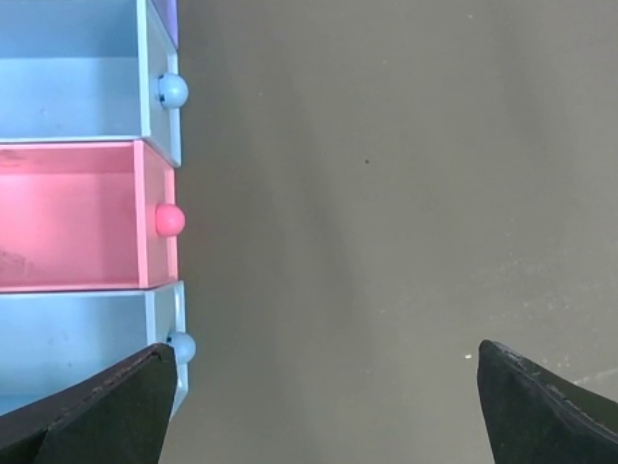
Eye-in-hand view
- tool tip to the pink knob located at [169, 215], distance please
Give it in cm. Number only.
= 17.6
- How far does the arm still need to advance before the fingertips are even with the pink bin located at [20, 217] in cm? Number only.
= 16.3
- Does reaching the pink bin located at [20, 217] mean moving the hand left or right?
= left
